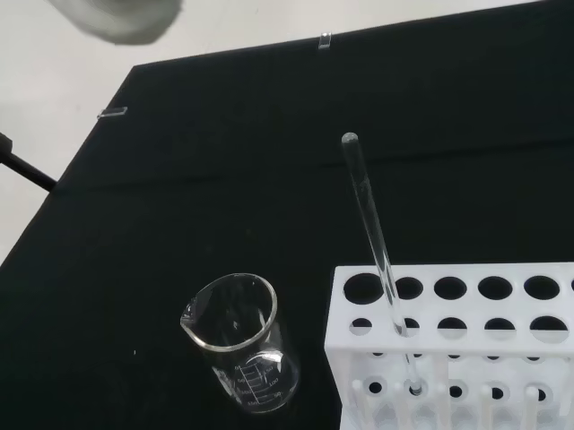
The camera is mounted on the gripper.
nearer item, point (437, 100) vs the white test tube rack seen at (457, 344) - the white test tube rack seen at (457, 344)
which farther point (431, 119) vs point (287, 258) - point (431, 119)
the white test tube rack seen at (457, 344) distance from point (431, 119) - 377 millimeters
